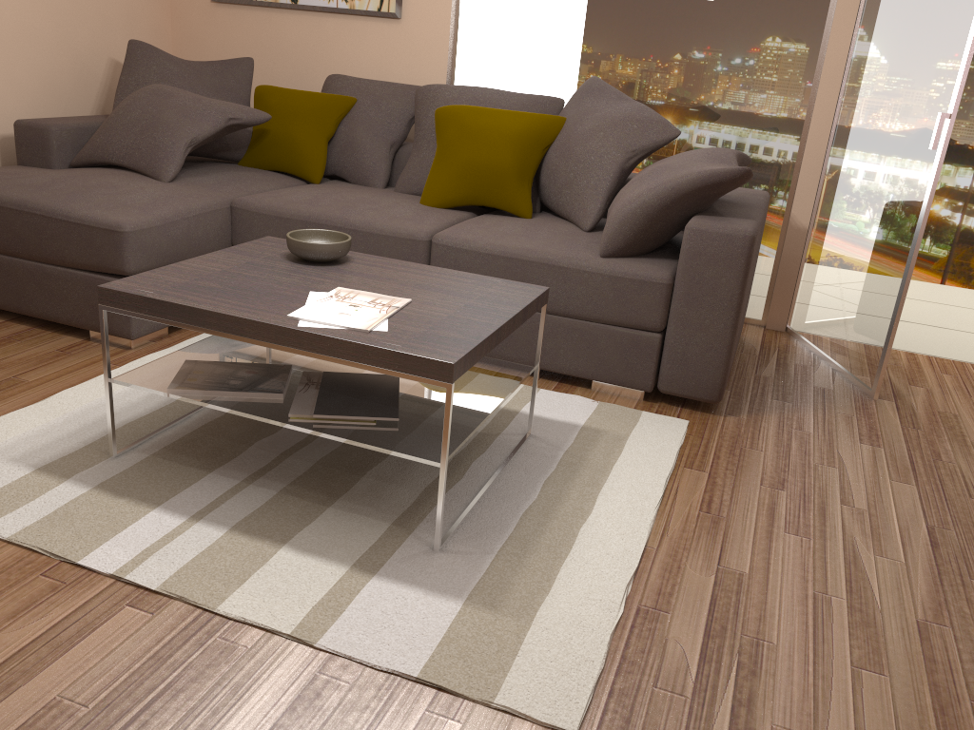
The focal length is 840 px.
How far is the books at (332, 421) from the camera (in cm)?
254.3
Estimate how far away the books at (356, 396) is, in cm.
254.5
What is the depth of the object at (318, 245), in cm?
291.1
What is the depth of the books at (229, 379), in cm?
259.7
